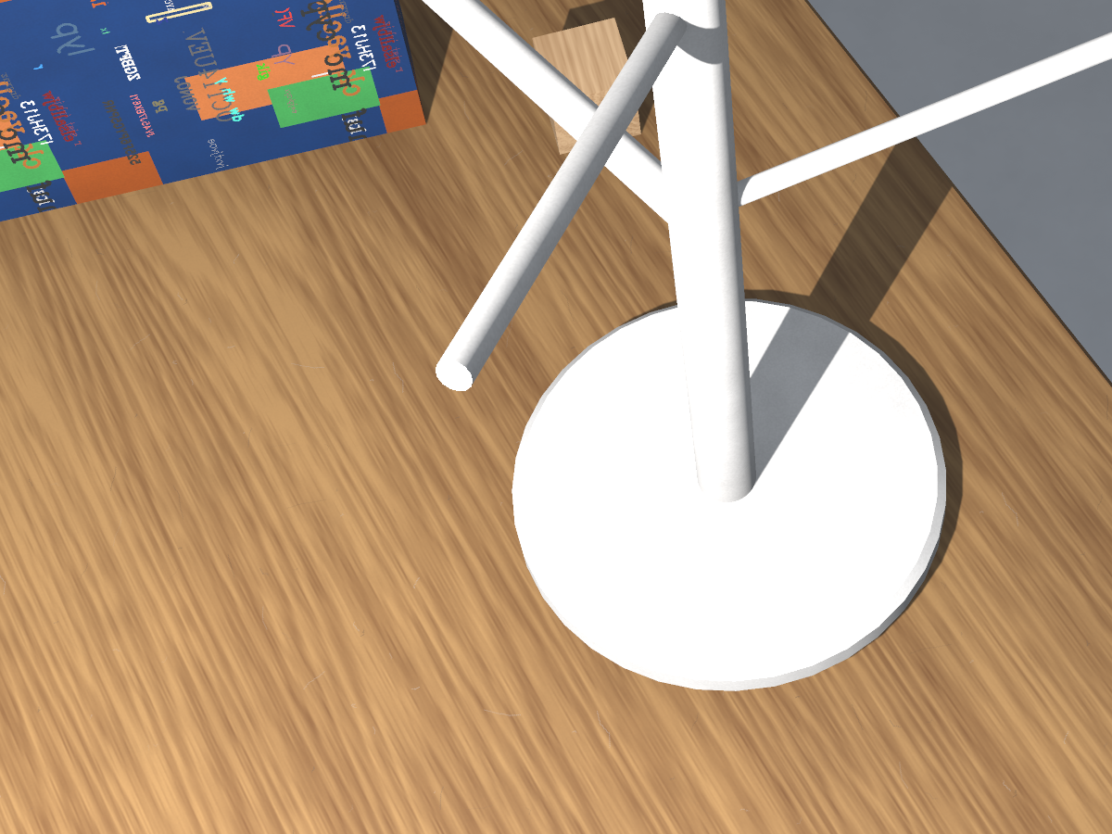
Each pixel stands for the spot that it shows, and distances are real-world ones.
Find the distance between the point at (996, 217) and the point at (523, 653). Roughly 1.172 m in a straight line.
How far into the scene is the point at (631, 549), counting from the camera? Somewhere near 0.739 m.
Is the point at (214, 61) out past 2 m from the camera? no
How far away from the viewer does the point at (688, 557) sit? The camera is 0.735 m from the point at (688, 557).
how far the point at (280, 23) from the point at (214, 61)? My estimate is 0.029 m.
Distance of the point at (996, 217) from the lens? 1.824 m.
